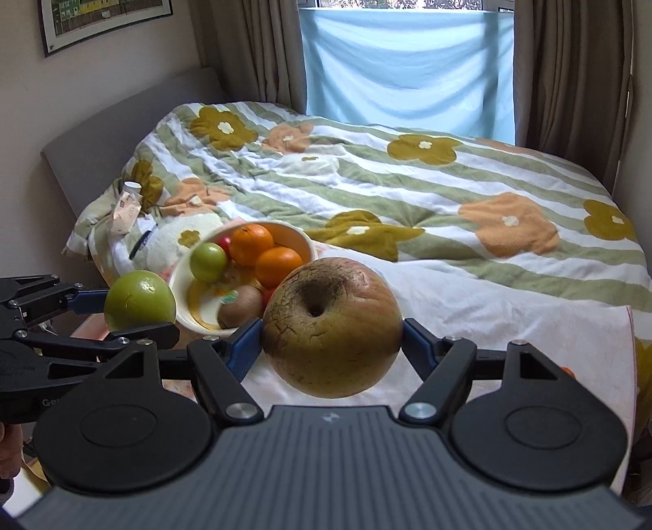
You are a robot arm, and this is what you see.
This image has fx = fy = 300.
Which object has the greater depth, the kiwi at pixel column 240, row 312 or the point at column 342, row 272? The more distant is the kiwi at pixel column 240, row 312.
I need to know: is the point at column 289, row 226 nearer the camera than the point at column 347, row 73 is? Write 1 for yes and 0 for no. 1
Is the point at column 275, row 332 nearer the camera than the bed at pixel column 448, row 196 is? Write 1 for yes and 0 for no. 1
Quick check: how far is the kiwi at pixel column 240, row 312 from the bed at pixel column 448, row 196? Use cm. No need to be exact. roughly 71 centimeters
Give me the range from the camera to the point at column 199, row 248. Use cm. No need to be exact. 38 centimeters, roughly.
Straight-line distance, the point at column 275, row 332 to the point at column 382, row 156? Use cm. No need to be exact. Roughly 100 centimeters.
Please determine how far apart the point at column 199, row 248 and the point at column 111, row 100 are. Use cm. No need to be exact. Looks like 130 centimeters.
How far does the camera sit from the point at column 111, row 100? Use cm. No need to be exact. Somewhere near 102 centimeters.
